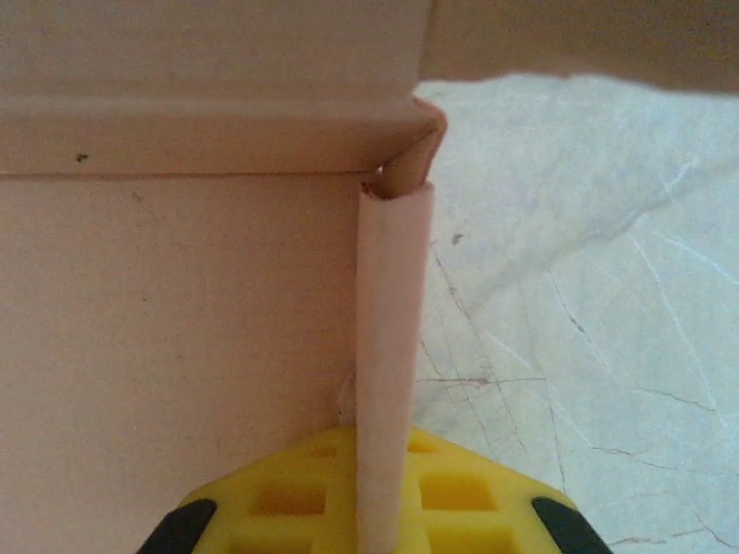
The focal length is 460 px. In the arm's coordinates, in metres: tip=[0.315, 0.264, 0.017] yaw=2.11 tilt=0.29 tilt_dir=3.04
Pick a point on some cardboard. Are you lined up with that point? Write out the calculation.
Cardboard: pixel (193, 147)
Where the gripper would land: (368, 440)
Offset right in the image ≈ -0.030 m
Offset up in the image ≈ 0.060 m
Image right, in the arm's axes = (cos(yaw), sin(yaw)) = (cos(2.11), sin(2.11)) = (-0.513, 0.858)
Image up, in the arm's axes = (-sin(yaw), cos(yaw)) = (-0.858, -0.513)
Move = offset right * image right + offset up * image up = -0.030 * (-0.513, 0.858) + 0.060 * (-0.858, -0.513) = (-0.036, -0.057) m
New position = tip + move = (0.315, 0.264) + (-0.036, -0.057) = (0.279, 0.207) m
Length of the move = sqrt((-0.036)^2 + (-0.057)^2) = 0.067 m
Lined up (within 0.02 m)? 0.067 >= 0.02, so no
